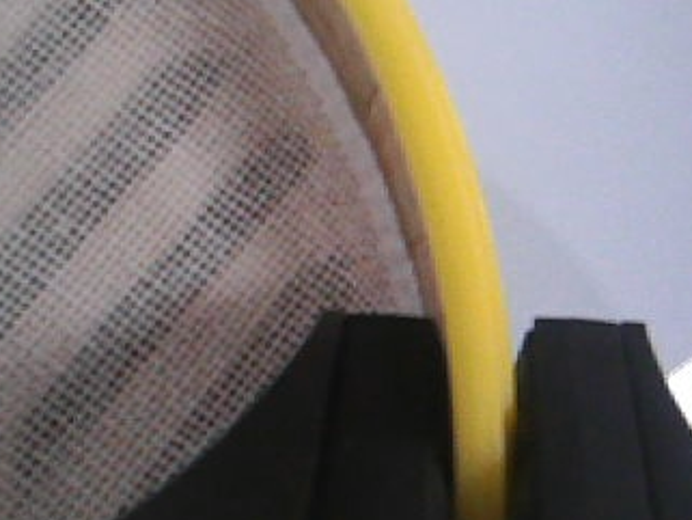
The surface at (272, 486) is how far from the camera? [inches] 3.4 inches
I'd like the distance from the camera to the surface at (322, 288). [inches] 6.5 inches
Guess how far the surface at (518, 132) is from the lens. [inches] 9.3 inches
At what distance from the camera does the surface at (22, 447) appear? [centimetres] 17.0 centimetres
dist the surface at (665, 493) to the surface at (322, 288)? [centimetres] 8.6 centimetres
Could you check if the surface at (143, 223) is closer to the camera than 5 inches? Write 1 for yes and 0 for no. 0
